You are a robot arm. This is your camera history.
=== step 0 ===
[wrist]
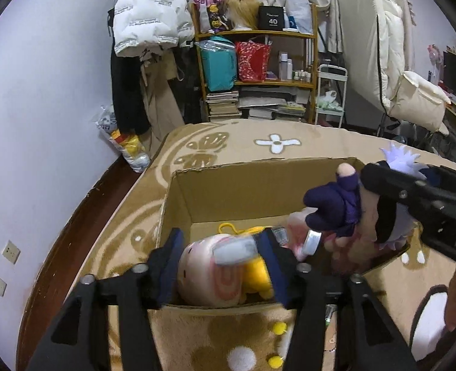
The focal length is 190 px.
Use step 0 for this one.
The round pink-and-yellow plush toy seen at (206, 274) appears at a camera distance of 5.8 inches.
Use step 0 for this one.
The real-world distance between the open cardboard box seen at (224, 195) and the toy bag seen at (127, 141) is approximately 38.2 inches.
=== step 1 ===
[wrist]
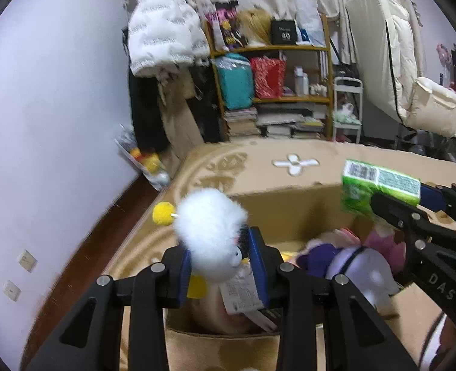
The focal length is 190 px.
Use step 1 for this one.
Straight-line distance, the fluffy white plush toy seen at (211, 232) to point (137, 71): 31.6 inches.
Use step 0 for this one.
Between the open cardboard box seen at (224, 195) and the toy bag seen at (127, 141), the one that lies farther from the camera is the toy bag.
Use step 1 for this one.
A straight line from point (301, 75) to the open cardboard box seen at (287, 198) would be 41.7 inches long.
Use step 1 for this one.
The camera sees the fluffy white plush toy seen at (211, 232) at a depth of 3.8 inches.
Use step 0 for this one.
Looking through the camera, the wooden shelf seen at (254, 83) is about 38.2 inches away.
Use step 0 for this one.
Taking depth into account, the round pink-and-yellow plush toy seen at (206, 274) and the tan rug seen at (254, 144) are 13.7 inches apart.
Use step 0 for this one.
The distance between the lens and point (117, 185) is 43.0 inches.
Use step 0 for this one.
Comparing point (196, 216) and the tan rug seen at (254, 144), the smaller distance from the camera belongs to point (196, 216).
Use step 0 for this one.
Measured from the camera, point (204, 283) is 5.7 inches away.
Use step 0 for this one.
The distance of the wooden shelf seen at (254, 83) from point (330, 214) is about 41.4 inches.
